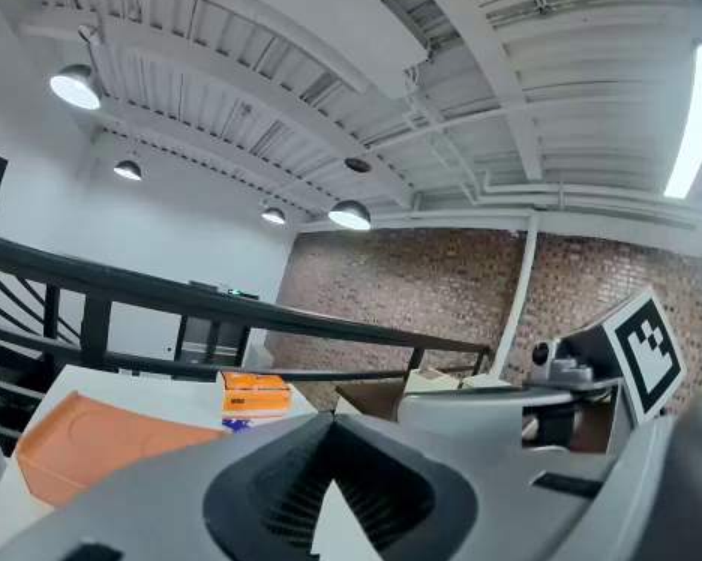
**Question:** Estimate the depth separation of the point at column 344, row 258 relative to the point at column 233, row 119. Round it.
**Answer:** 2.3 meters.

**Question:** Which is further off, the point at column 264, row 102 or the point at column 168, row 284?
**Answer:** The point at column 264, row 102.

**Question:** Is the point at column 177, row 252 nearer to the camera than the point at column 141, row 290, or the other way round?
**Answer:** The point at column 141, row 290.

